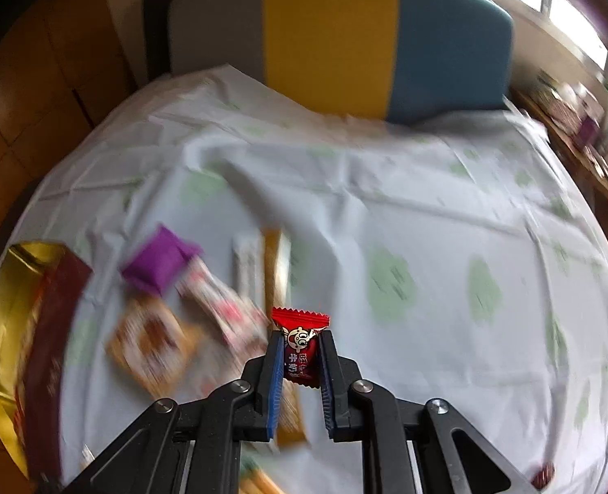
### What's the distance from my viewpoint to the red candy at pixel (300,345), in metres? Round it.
0.10 m.

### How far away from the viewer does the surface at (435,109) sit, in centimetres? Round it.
59 cm.

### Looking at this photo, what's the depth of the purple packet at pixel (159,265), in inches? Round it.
7 in.

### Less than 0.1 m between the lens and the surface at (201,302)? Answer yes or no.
No.

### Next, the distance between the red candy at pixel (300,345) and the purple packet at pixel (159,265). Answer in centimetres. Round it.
14 cm.

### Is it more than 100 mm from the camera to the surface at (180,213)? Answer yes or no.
Yes.

